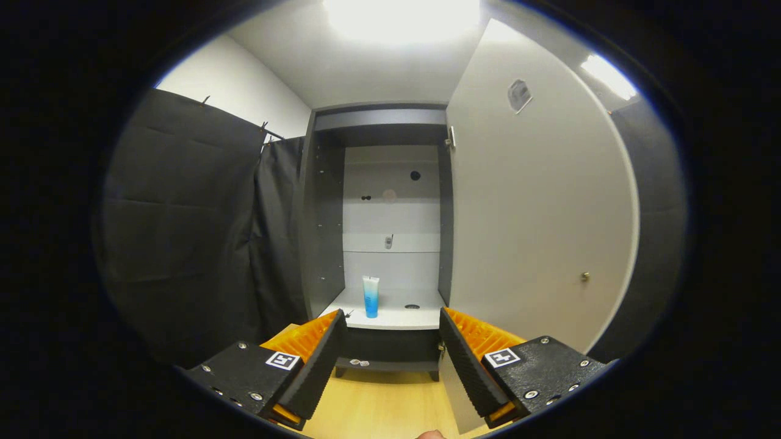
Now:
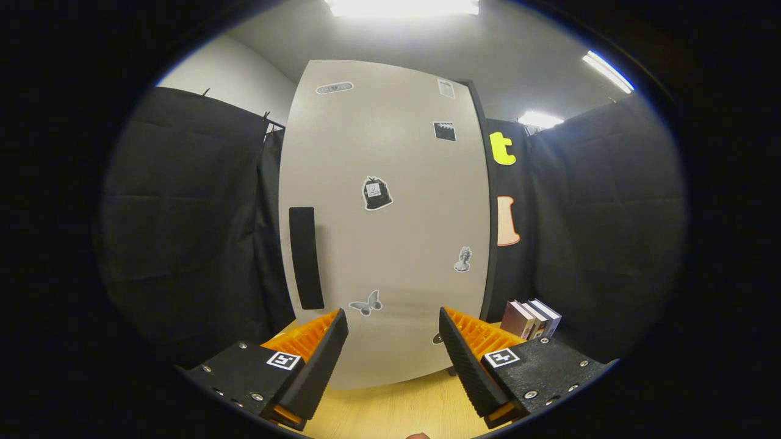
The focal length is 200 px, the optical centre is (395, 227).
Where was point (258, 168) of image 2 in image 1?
[255, 178]
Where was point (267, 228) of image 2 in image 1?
[263, 238]
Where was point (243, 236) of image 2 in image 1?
[240, 245]
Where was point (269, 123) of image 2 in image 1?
[267, 133]
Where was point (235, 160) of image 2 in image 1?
[233, 170]
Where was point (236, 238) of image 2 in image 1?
[233, 247]
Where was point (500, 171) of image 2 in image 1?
hidden
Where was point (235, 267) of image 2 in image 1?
[232, 274]
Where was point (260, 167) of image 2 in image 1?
[258, 178]
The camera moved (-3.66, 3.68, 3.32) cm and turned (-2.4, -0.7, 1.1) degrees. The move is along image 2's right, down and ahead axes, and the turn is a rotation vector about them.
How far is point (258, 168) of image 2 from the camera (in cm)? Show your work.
Same point in image 1: (255, 178)
Lens distortion: too large to triangulate
Depth by eye ≈ 98.4 cm
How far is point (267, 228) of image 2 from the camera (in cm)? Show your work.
Same point in image 1: (263, 238)
Lens distortion: too large to triangulate
Depth by eye ≈ 92.8 cm
